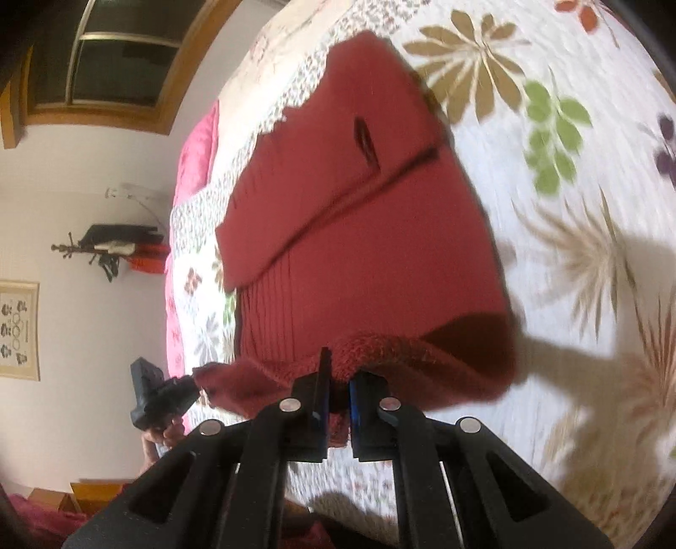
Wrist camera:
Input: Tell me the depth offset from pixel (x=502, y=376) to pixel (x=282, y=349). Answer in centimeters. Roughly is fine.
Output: The depth of pixel (x=282, y=349) exceeds that of pixel (x=502, y=376) by 21 cm.
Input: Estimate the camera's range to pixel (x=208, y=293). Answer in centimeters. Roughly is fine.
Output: The distance from the camera to pixel (x=208, y=293) is 63 cm.
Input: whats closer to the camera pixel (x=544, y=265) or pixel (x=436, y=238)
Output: Looking at pixel (x=544, y=265) and pixel (x=436, y=238), the camera sits closer to pixel (x=544, y=265).
